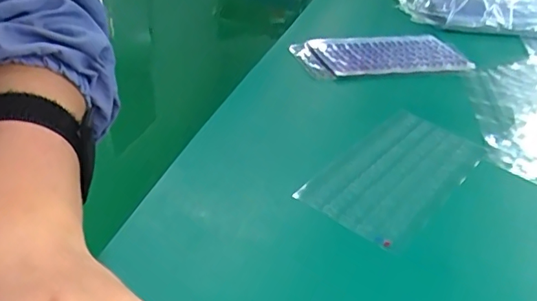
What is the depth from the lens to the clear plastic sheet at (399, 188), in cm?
30.2
